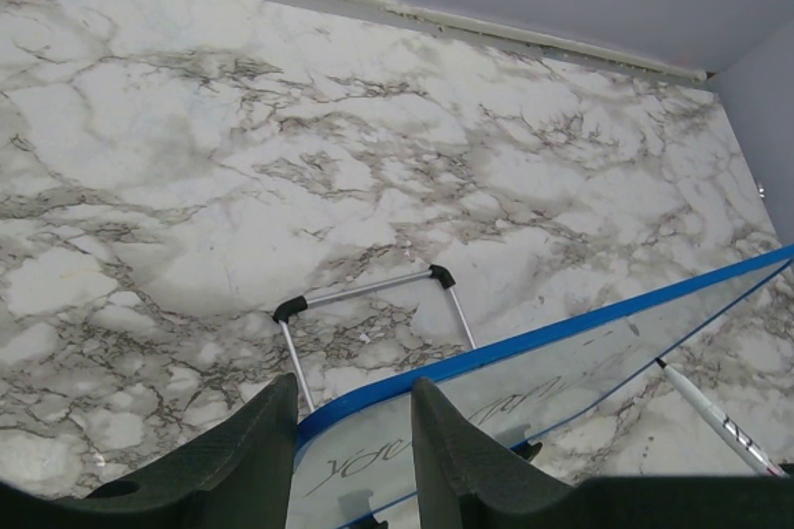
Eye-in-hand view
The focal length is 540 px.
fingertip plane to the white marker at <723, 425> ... 0.055 meters
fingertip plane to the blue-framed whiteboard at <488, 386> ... 0.027 meters
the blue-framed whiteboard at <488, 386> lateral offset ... right 0.047 meters
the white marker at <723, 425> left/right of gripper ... right
